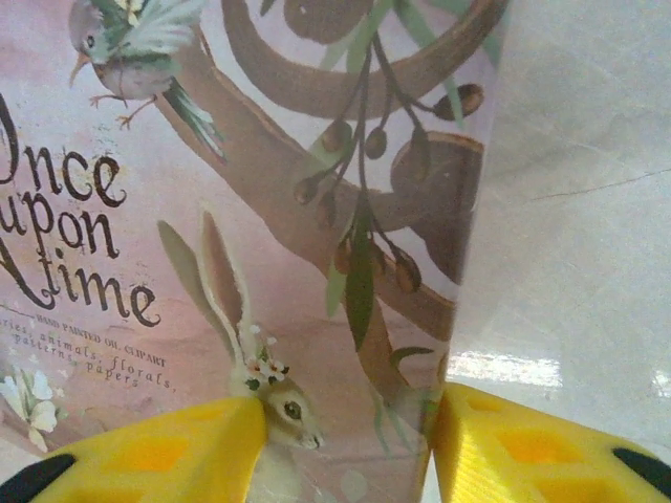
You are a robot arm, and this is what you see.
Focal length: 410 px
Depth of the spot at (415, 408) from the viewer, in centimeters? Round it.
The depth is 7 cm.

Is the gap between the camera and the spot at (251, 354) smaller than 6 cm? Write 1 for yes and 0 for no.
0

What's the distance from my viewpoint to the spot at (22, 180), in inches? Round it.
The camera is 3 in from the spot at (22, 180).

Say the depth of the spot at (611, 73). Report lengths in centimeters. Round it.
Somewhere near 11 cm.

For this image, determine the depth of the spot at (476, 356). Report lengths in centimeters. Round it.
It's roughly 16 cm from the lens.

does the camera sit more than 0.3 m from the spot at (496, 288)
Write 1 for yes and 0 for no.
0

